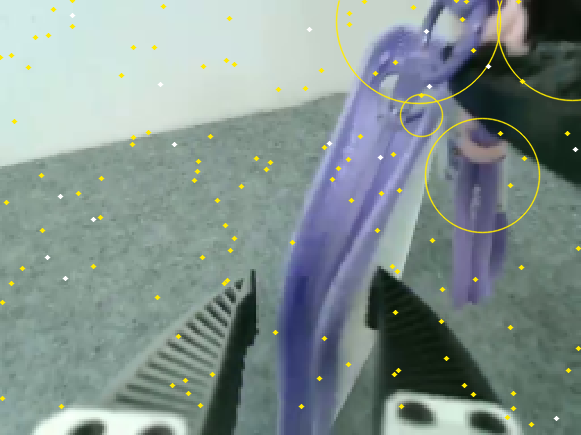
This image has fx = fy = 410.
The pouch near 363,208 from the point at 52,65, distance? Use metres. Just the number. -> 0.350
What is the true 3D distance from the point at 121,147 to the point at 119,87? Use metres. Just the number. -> 0.060
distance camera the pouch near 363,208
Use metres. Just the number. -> 0.128
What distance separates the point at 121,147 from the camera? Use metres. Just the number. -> 0.424
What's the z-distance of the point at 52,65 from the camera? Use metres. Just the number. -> 0.358
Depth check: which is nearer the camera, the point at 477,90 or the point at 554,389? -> point at 477,90
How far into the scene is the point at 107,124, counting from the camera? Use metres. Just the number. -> 0.416
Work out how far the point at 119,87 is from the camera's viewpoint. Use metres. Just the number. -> 0.397
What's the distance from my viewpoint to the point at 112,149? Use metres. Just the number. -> 0.421
